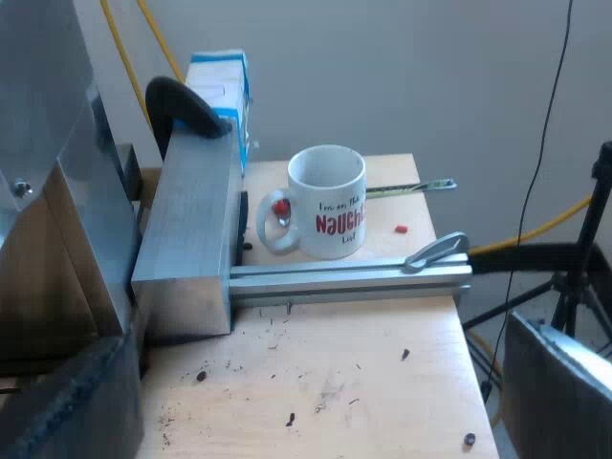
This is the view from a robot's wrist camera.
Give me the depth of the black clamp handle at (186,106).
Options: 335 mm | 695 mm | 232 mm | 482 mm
695 mm
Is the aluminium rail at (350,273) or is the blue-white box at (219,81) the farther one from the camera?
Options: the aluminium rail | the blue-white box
the blue-white box
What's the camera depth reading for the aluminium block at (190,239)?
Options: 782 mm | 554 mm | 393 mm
554 mm
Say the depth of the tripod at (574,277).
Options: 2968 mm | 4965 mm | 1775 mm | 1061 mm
1061 mm
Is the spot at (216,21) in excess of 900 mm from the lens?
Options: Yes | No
Yes
